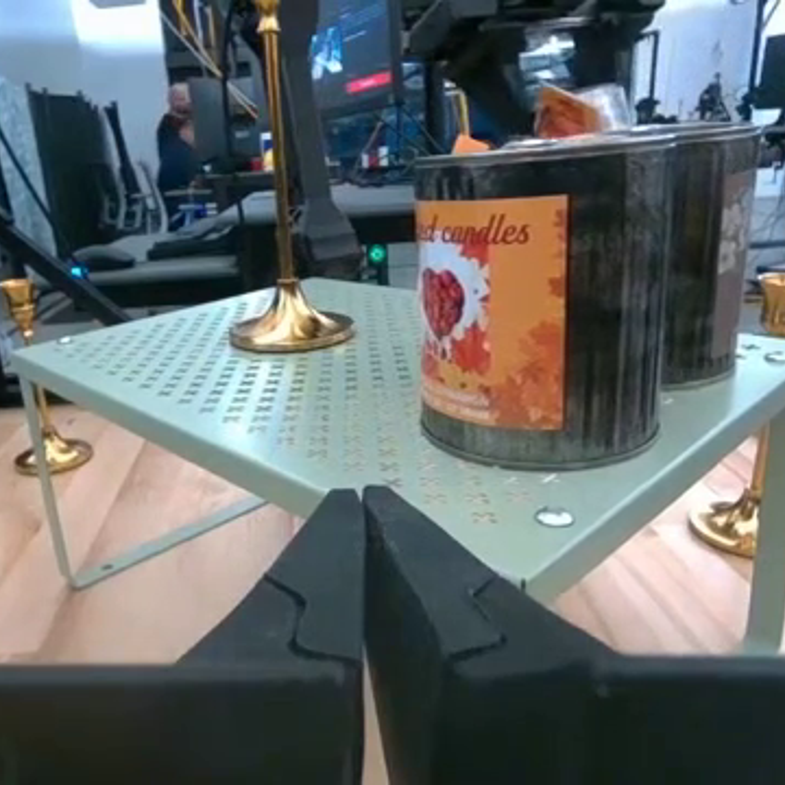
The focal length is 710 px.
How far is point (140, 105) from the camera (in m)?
3.94
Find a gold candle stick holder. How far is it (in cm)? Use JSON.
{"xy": [727, 522], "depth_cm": 43.7}
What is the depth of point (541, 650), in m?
0.06
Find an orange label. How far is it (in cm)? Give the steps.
Pixel: (489, 240)
Opposite edges: (491, 201), (491, 424)
Span in the image = 424 - 201 = 223 px
True span ~ 6.3 cm
Depth = focal length * true span / span in the image = 710 * 6.3 / 223 = 20.1 cm
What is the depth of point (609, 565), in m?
0.42
